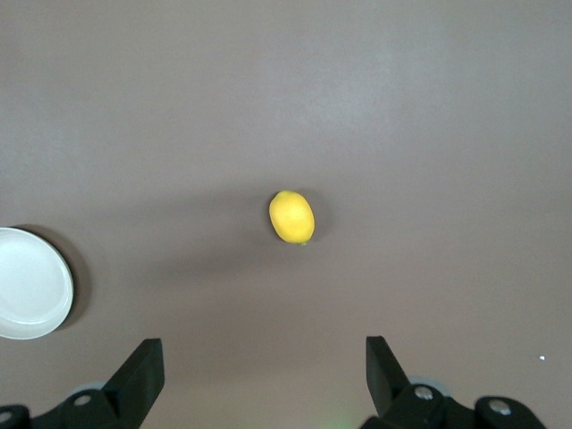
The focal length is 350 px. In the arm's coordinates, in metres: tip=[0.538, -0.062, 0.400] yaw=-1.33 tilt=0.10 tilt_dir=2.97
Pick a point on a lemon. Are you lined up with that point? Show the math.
Lemon: at (290, 210)
Spot straight below the gripper: (287, 207)
Gap right in the image ≈ 0.005 m
Gap up in the image ≈ -0.004 m
Image right, in the arm's axes = (cos(yaw), sin(yaw)) = (cos(-1.33), sin(-1.33)) = (0.238, -0.971)
Image up, in the arm's axes = (-sin(yaw), cos(yaw)) = (0.971, 0.238)
Move = gap right * image right + gap up * image up = 0.005 * (0.238, -0.971) + (-0.004) * (0.971, 0.238) = (-0.003, -0.006) m
New position = tip + move = (0.538, -0.062) + (-0.003, -0.006) = (0.535, -0.068) m
Length of the move = sqrt((-0.003)^2 + (-0.006)^2) = 0.007 m
Lined up (within 0.02 m)? 0.007 < 0.02, so yes
